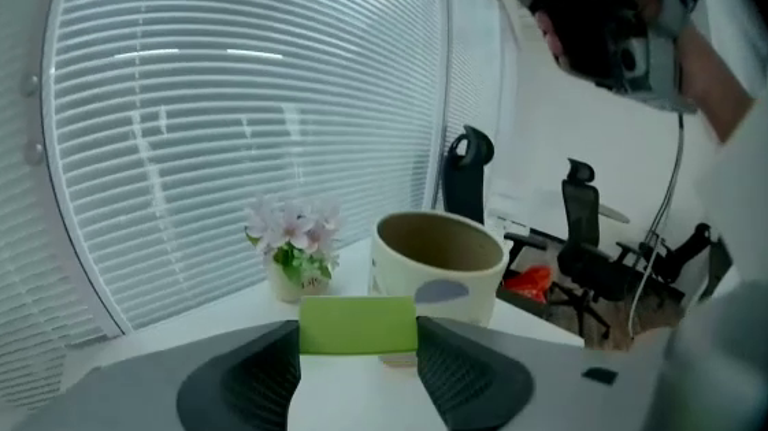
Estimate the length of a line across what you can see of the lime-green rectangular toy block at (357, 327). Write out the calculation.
Physical span ≈ 2.7 cm
Edge pixels: (357, 296), (357, 355)
Span in the image = 355 - 296 = 59 px
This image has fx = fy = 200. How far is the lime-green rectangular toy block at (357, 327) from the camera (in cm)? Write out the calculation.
Depth = focal length · physical span / span in the image = 200 · 2.7 / 59 = 9.2 cm
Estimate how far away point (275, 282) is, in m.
0.371
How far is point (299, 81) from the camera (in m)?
0.362
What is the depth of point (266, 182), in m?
0.391
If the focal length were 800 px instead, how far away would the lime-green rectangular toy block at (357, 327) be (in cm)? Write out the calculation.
Depth = focal length · physical span / span in the image = 800 · 2.7 / 59 = 36.6 cm
